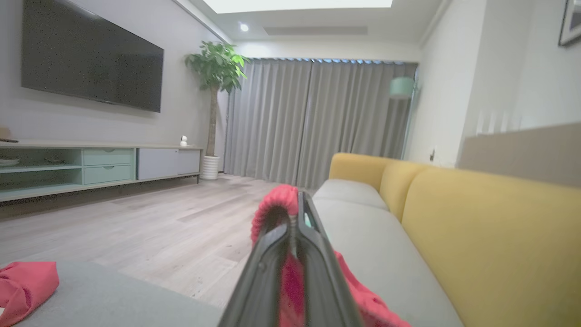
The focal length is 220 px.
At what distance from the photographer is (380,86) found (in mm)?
3329

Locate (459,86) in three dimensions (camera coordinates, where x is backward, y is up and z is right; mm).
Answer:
(-1628, 714, 1253)

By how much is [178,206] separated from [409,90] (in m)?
2.908

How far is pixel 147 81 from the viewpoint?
93.20 inches

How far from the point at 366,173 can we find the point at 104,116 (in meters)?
2.780

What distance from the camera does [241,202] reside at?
2419 millimetres

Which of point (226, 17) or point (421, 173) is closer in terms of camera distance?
point (421, 173)

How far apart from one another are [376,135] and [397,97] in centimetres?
67.2

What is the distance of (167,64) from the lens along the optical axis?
2.660 meters

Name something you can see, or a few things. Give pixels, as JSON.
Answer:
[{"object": "garment", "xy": [281, 195]}]

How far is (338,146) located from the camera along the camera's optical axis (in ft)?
11.783

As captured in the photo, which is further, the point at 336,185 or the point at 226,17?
the point at 226,17

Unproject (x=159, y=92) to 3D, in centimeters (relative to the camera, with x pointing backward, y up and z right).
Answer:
(-254.1, 102.3, -151.0)

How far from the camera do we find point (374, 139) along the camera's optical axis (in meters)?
3.438

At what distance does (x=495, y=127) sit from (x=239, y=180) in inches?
124.56

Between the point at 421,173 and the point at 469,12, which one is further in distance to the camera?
the point at 469,12

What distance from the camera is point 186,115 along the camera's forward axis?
3.083 meters

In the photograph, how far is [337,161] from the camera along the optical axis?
9.077 feet
